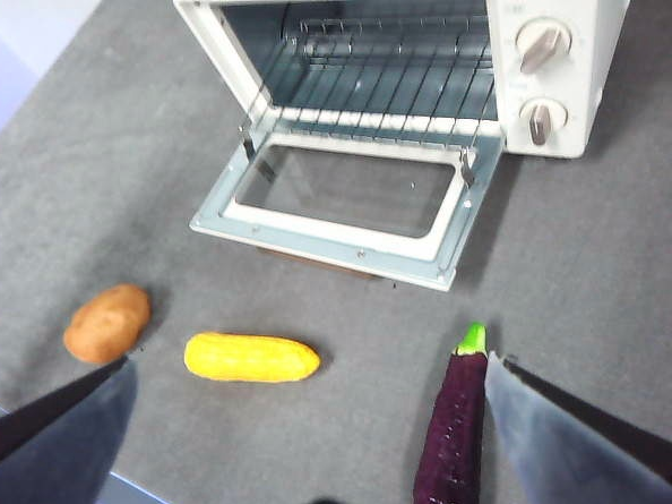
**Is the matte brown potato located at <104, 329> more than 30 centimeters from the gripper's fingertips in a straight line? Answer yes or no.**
Yes

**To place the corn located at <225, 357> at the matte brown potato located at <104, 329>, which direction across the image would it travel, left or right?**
Left

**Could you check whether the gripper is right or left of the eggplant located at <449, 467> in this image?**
Left

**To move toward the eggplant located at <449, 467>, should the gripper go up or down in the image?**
Down

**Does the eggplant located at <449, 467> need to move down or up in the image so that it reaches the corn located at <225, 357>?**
Up

